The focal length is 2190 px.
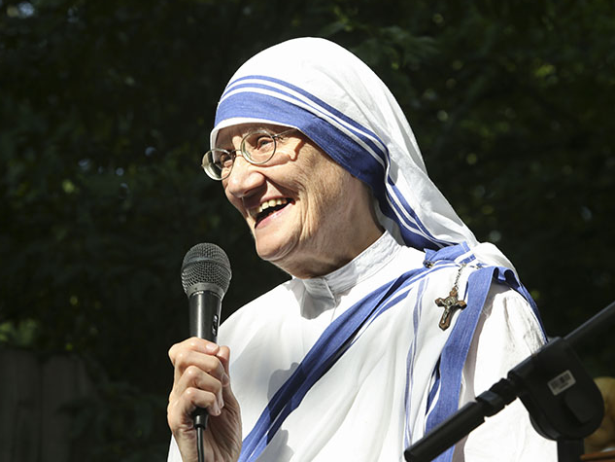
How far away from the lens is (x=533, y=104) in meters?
15.8

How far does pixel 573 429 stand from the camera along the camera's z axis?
11.5 ft

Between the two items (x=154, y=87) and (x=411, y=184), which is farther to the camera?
(x=154, y=87)

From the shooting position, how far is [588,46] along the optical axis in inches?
587

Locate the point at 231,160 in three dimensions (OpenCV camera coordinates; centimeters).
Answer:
(-19, -17, 546)

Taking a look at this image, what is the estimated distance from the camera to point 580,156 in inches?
591

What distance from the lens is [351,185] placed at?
207 inches

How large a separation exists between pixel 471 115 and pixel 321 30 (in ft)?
14.8

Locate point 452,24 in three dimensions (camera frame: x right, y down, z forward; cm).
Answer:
(82, -117, 1249)

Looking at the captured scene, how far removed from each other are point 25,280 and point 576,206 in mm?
4533

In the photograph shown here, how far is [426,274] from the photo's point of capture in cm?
503

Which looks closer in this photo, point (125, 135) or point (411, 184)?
point (411, 184)

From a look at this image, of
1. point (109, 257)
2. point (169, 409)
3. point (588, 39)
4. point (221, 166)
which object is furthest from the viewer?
point (588, 39)

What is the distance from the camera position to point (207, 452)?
15.9 feet

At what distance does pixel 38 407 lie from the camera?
11.3 m

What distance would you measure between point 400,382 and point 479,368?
0.24m

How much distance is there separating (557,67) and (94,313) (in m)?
4.61

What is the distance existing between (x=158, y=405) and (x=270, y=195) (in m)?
5.39

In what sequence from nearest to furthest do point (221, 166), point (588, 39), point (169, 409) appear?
point (169, 409) → point (221, 166) → point (588, 39)

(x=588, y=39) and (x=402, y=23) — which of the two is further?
(x=588, y=39)

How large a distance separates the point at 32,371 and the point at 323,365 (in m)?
6.38

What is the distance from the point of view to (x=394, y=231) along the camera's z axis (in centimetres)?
542

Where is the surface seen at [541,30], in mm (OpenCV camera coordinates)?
(1524, -1303, 14266)
